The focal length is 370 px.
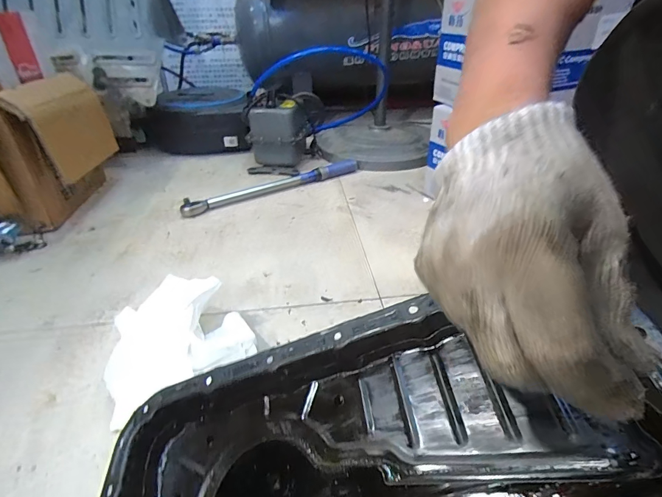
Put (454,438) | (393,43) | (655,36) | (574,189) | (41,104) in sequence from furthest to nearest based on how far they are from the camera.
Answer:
(393,43)
(41,104)
(655,36)
(454,438)
(574,189)

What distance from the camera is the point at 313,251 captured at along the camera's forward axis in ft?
2.515

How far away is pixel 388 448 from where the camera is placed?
0.813 feet

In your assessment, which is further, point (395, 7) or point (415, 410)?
point (395, 7)

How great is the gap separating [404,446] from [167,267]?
1.994 feet

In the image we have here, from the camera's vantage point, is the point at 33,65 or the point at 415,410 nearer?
the point at 415,410

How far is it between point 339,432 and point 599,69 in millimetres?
353

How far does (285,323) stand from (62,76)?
85.0cm

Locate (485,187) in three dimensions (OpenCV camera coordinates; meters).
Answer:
(0.067, -0.026, 0.161)

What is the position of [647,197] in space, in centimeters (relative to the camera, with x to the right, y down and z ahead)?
(26.9, -4.3, 31.5)

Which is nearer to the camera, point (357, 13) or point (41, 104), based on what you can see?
point (41, 104)

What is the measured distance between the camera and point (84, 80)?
96.2cm

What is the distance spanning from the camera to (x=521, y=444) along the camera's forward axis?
8.56 inches

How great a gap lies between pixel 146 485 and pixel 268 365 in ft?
0.470

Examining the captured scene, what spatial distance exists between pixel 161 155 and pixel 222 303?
0.802 m

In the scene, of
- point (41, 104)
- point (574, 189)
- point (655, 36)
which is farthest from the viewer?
point (41, 104)

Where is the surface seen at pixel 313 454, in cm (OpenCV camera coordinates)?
(-1.3, 14.9, 26.8)

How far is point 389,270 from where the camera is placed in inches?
27.29

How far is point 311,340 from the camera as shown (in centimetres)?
29.0

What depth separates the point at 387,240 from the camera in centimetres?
78.8

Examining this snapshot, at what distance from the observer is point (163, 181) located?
1067mm

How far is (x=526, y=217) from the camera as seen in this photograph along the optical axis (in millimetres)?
139

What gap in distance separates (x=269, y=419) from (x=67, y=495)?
27.3cm
